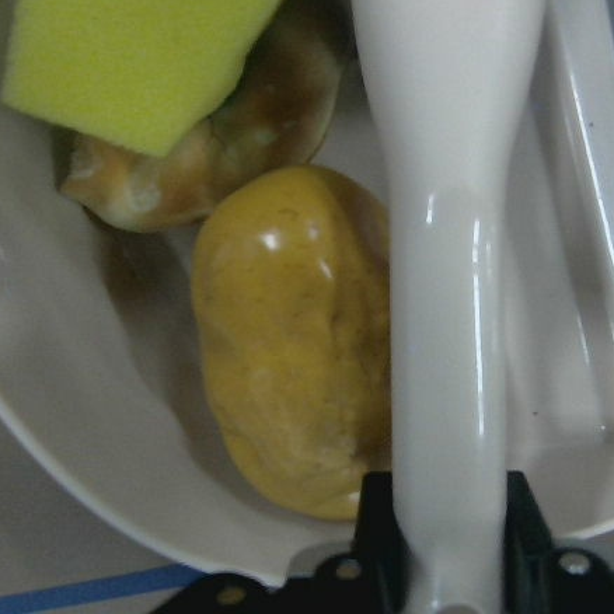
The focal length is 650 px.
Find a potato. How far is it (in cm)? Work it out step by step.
Position in the image: (296, 374)
Edge pixels: (289, 167), (293, 511)
Apparent size = sqrt((293 - 289)^2 + (511 - 167)^2) = 344 px
True size: about 8.2 cm
Depth = focal length * true size / apparent size = 650 * 8.2 / 344 = 15.5 cm
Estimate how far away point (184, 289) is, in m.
0.20
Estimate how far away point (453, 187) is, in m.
0.12
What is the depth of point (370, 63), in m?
0.13
